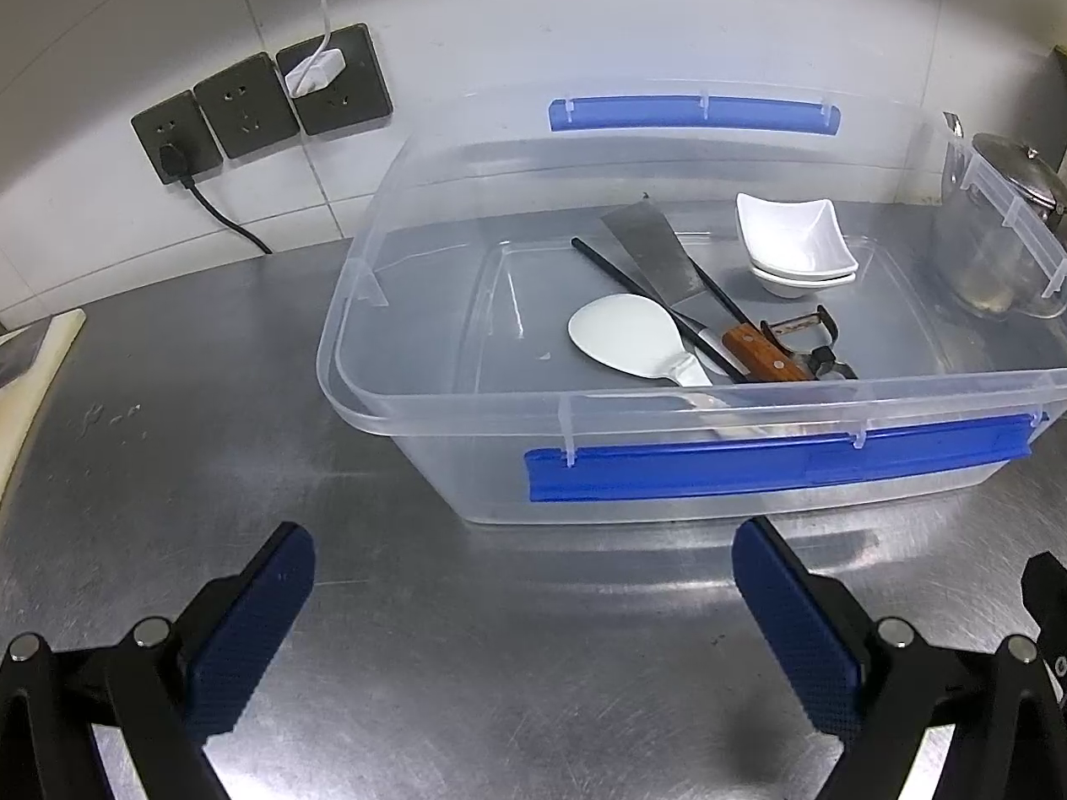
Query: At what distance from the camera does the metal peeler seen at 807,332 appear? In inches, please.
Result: 13.3
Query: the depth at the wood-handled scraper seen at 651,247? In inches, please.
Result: 15.8
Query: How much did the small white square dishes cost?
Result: Can't tell from the photo
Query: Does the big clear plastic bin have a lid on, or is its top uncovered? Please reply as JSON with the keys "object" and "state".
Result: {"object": "clear plastic bin", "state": "uncovered"}
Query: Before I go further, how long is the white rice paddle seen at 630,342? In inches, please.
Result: 3.5
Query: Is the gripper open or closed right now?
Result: It's open
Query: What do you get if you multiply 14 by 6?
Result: 84
